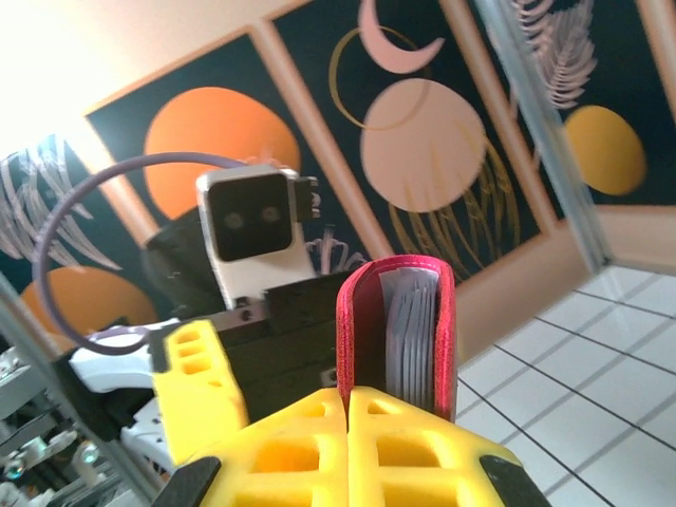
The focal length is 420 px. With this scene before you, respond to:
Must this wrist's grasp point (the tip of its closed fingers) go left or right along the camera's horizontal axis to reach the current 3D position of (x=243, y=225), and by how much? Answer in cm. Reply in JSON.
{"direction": "left", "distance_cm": 4.9}

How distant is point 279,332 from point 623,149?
2.553 feet

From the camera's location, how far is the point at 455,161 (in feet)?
2.715

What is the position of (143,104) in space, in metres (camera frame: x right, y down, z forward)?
(-0.322, -0.255, 0.685)

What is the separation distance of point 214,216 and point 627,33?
0.725 m

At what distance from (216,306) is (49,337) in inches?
23.03

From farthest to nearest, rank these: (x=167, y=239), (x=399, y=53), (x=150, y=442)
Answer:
(x=399, y=53) > (x=150, y=442) > (x=167, y=239)

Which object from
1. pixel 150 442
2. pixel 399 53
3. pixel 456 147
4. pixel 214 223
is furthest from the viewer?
pixel 456 147

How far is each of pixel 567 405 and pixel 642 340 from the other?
16.2 cm

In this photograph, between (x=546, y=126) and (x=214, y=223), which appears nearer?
(x=214, y=223)

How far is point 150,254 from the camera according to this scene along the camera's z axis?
0.284m

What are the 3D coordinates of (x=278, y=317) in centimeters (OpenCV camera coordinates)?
(-3.1, 3.1, 21.7)

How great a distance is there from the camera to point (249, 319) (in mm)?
224

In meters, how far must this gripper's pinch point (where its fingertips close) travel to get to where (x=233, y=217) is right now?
0.134

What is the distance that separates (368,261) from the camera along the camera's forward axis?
0.813 meters

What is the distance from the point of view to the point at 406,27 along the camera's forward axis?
77.0 cm

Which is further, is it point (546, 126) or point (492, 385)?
point (546, 126)

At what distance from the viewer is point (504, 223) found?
2.845 ft

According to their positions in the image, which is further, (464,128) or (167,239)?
(464,128)

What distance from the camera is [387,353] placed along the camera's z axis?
0.103 meters

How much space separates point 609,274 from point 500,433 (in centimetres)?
43.1

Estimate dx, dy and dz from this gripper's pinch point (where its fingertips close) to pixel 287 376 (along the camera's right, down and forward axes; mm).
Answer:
(-28, 27, 124)

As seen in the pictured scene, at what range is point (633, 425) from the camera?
519 millimetres

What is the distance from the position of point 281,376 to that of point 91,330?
2.134 feet

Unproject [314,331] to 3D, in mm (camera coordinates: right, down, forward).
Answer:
(-13, 39, 223)

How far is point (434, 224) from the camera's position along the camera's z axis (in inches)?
32.89

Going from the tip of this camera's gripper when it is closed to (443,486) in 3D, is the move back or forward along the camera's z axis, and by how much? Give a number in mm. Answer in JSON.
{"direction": "back", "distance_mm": 36}
